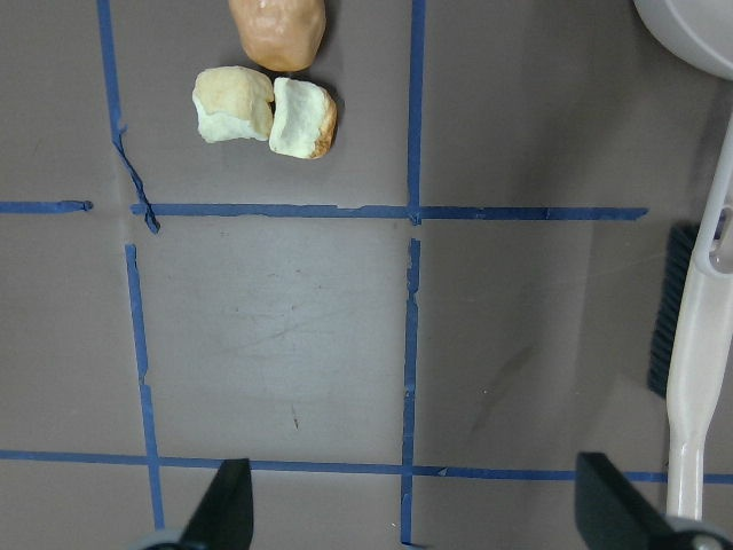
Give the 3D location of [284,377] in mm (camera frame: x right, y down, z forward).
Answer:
(-76, 90, 475)

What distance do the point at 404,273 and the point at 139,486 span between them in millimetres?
332

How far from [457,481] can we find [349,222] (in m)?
0.261

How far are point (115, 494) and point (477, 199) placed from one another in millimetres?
441

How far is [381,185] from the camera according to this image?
0.427m

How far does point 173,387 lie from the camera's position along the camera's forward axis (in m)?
0.483

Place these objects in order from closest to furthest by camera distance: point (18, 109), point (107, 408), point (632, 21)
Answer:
point (632, 21) → point (18, 109) → point (107, 408)

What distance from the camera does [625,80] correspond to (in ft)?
1.303

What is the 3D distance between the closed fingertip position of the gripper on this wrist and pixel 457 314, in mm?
299

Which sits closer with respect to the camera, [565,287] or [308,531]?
[565,287]

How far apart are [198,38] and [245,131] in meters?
0.093

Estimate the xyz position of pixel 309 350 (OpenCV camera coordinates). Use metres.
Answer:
(-0.052, 0.064, 0.467)

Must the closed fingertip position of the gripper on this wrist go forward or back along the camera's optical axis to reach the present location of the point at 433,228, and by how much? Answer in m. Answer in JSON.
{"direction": "forward", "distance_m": 0.273}

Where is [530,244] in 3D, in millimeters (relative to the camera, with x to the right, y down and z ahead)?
(131, -27, 433)

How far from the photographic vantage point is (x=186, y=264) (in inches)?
17.78

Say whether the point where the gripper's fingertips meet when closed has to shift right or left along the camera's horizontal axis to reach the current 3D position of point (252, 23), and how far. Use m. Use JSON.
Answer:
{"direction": "left", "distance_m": 0.090}

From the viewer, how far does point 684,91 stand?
15.63 inches

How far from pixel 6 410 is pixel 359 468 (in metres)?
0.336

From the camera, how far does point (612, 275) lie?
43.5 cm

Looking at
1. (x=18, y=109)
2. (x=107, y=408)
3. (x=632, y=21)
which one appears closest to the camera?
(x=632, y=21)

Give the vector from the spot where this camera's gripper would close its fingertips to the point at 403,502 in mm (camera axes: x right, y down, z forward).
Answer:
(20, 156, 342)

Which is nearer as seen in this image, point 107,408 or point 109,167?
point 109,167

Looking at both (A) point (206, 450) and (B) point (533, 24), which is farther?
(A) point (206, 450)

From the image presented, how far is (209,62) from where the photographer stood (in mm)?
409

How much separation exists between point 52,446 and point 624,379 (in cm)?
53.0

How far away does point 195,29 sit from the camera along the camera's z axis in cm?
40.3

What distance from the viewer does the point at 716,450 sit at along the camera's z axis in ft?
1.549
